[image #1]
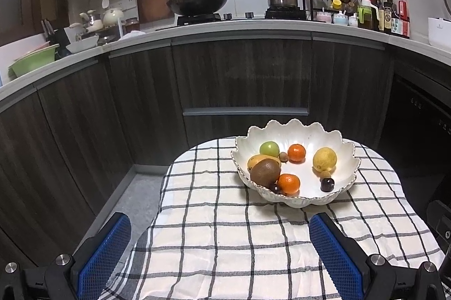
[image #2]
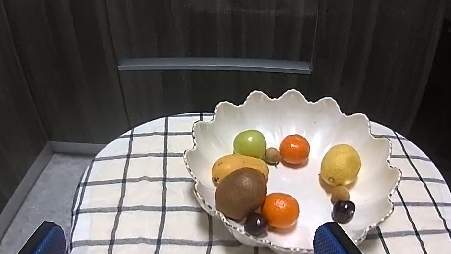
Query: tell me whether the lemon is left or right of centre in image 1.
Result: right
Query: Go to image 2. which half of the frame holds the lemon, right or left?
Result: right
